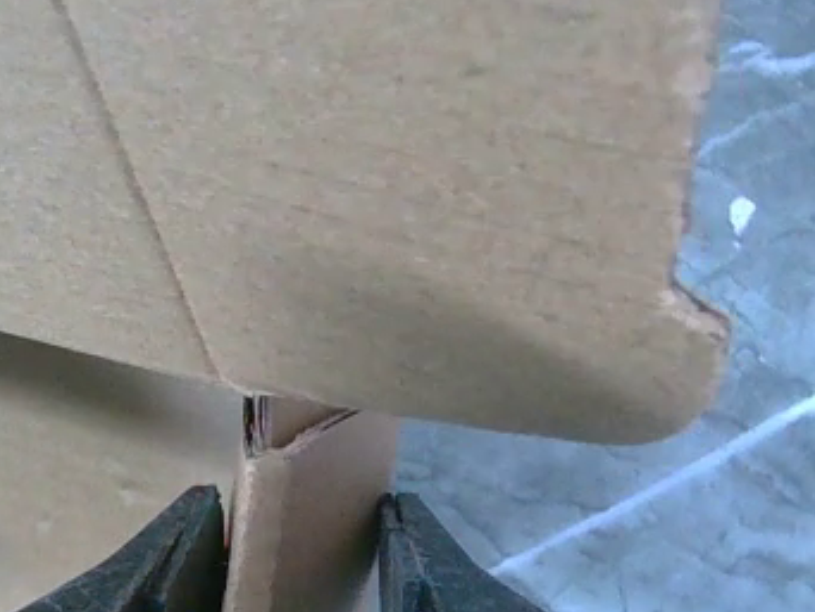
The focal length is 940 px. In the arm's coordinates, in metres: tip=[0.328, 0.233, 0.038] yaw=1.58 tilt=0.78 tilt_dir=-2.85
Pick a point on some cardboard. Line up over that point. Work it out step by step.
Cardboard: pixel (115, 167)
Going straight down, the gripper lands at: (317, 503)
Error right in the picture ≈ -0.006 m
Error up in the picture ≈ 0.048 m
Picture right, in the arm's axes = (cos(yaw), sin(yaw)) = (cos(1.58), sin(1.58)) = (-0.009, 1.000)
Picture up, in the arm's axes = (-sin(yaw), cos(yaw)) = (-1.000, -0.009)
Move = error right · picture right + error up · picture up = -0.006 · (-0.009, 1.000) + 0.048 · (-1.000, -0.009) = (-0.048, -0.006) m
Goal = tip + move = (0.328, 0.233) + (-0.048, -0.006) = (0.280, 0.227) m
Length of the move = √((-0.048)² + (-0.006)²) = 0.048 m
Lined up before moving (within 0.02 m)? 0.048 ≥ 0.02, so no
